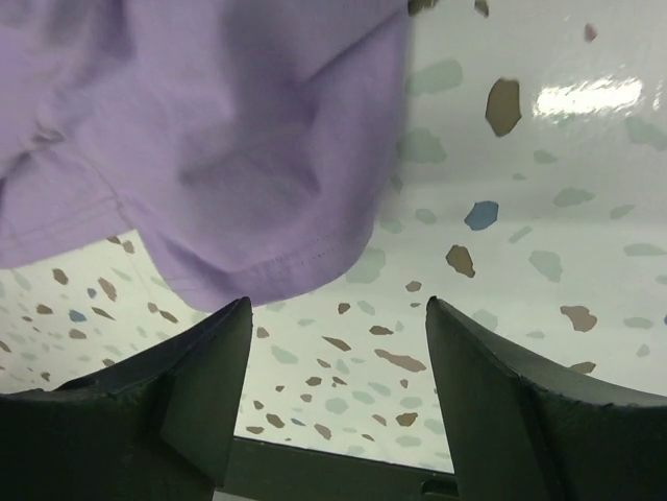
Forward distance along the gripper's pointing direction, fingertips to the lavender shirt at (240, 157) (m)? Tell me briefly.
0.041 m from the fingertips.

Hey, is the hand aimed at the lavender shirt at (240, 157) to within about 0.02 m? (yes/no)
No

